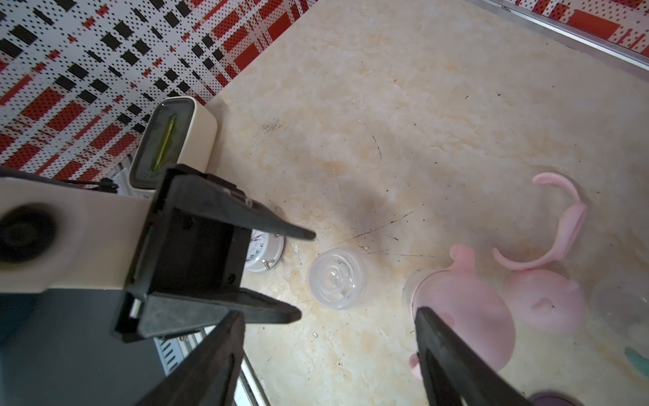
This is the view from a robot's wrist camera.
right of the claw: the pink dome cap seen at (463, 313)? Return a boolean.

True

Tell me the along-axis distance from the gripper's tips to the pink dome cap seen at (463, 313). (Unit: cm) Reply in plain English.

The pink dome cap seen at (463, 313) is 4.5 cm ahead.

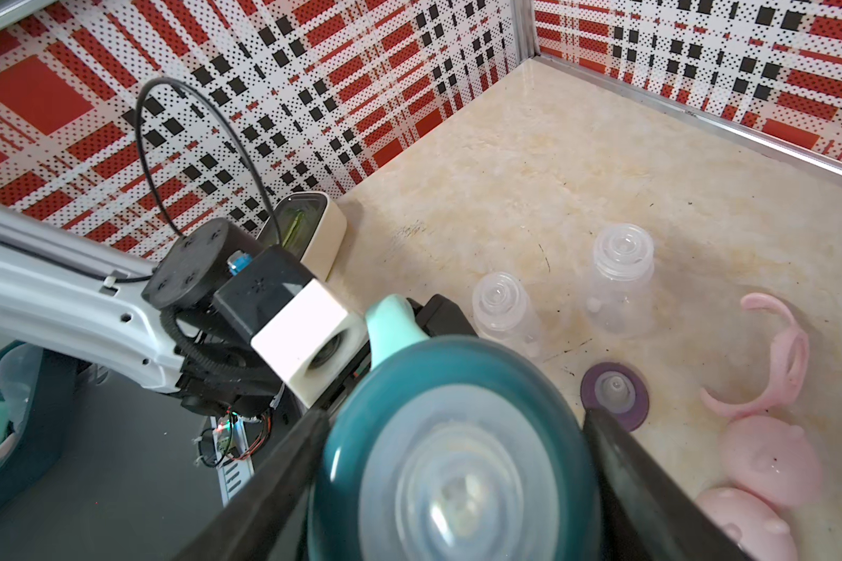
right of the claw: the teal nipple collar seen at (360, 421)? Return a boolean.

False

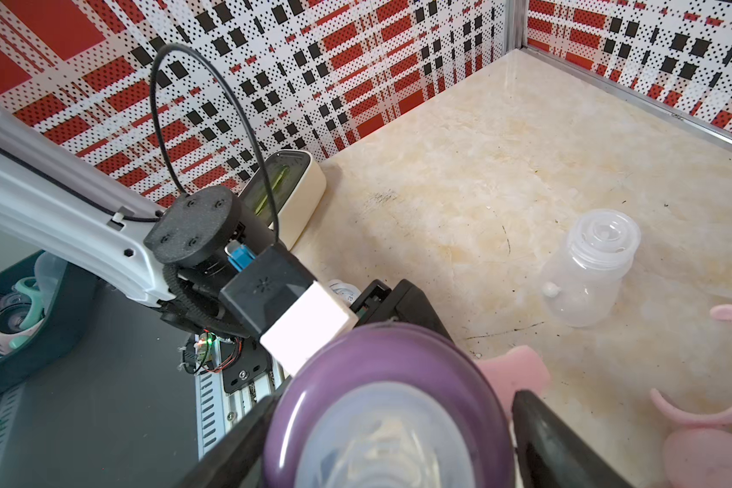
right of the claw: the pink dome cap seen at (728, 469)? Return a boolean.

True

